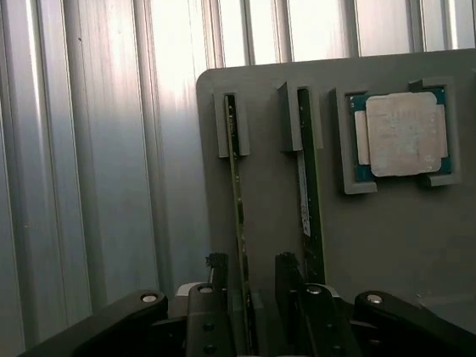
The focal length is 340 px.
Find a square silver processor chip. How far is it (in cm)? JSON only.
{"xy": [403, 127], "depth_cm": 17.4}
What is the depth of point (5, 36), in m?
0.191
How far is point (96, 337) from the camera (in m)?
0.077
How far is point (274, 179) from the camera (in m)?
0.186
